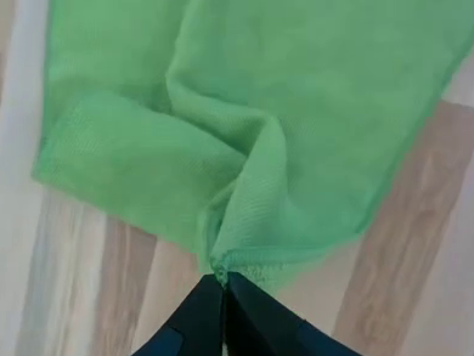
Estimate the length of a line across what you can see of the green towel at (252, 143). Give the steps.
Real size ≈ 23.8 cm
Endpoints: (41, 143), (410, 143)
Apparent size = 410 − 41 = 369 px
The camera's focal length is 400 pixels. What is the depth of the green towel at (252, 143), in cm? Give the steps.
Distance = focal length × real size / apparent size = 400 × 23.8 / 369 = 25.8 cm
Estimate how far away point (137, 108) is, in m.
0.253
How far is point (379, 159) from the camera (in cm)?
24.4
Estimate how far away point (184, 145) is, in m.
0.246
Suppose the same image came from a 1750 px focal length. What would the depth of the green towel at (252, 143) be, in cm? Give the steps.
Distance = focal length × real size / apparent size = 1750 × 23.8 / 369 = 112.9 cm
